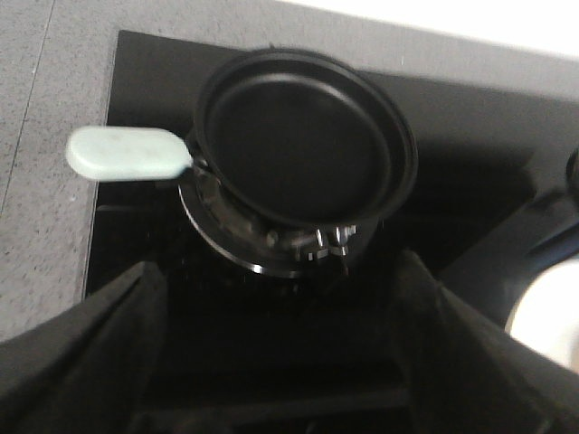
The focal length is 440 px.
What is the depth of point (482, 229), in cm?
42.8
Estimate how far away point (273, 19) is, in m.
0.521
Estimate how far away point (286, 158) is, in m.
0.333
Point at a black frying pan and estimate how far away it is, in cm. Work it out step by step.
Pixel: (300, 137)
Opposite edges: (210, 79), (401, 203)
Apparent size = √((401 − 210)² + (203 − 79)²) = 228 px
True size ≈ 16.3 cm
Depth = focal length × true size / apparent size = 440 × 16.3 / 228 = 31.5 cm
